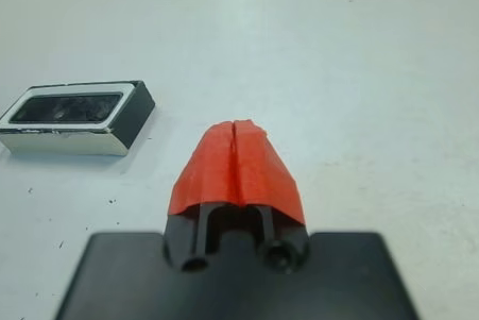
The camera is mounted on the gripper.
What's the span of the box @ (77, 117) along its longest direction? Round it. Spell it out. four inches
